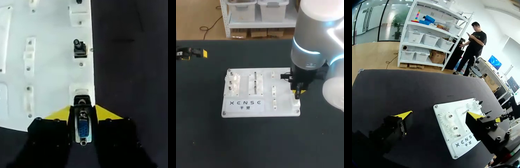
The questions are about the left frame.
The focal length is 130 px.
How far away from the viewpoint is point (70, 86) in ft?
0.620

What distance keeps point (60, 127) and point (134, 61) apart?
0.152 meters

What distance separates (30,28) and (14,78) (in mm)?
83

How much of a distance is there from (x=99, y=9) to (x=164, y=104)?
0.632 ft

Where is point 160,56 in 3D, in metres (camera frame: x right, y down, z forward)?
(0.126, -0.042, 0.193)

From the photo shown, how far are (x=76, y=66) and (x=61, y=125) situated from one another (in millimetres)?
108

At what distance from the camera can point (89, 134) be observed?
0.411ft

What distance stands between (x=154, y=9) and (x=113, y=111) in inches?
7.64

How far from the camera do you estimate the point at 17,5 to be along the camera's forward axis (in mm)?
188

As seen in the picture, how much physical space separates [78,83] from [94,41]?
6.7cm

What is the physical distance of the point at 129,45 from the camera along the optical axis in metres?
0.194

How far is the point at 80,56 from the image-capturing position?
17.2 centimetres

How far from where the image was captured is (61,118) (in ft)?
0.342

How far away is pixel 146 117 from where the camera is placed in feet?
0.643

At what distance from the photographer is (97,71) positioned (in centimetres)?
19.5

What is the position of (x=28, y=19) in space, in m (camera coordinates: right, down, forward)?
(-0.093, -0.102, 0.188)

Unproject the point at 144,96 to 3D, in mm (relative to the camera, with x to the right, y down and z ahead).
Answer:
(94, 22, 195)

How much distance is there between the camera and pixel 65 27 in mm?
187
